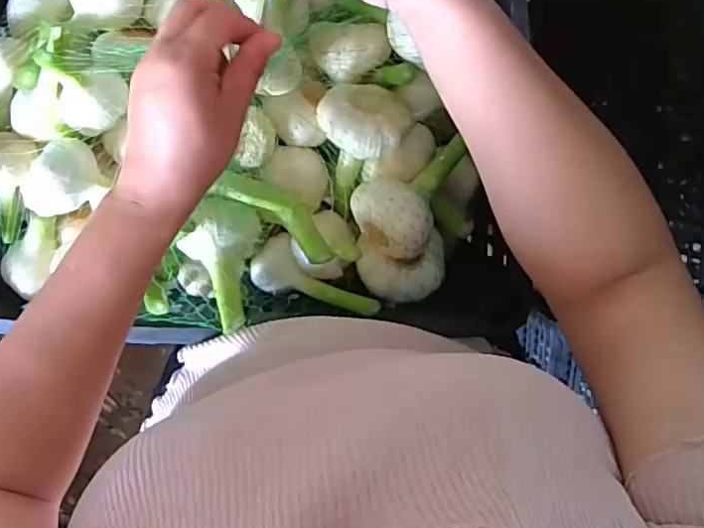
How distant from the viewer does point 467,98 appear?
287mm

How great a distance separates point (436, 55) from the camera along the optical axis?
0.917 feet

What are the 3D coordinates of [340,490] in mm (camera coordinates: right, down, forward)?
(-2, 84, 217)

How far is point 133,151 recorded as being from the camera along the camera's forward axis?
29.8 cm

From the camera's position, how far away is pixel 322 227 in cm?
44.6

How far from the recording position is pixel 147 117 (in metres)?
0.29

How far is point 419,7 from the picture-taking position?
0.26 m

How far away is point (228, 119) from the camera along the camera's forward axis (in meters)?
0.30

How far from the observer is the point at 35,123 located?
39.1 cm

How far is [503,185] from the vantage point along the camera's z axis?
0.30m

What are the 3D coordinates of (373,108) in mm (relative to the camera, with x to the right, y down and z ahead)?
(16, -100, 391)

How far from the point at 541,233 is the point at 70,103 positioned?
317 millimetres

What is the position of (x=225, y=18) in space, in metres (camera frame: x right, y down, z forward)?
(-0.062, -0.128, 0.297)
